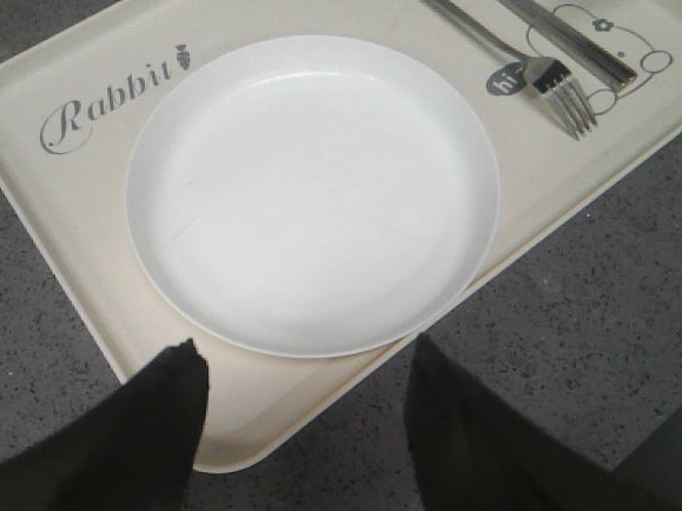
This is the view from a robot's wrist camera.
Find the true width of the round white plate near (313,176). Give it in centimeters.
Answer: About 18.2 centimeters
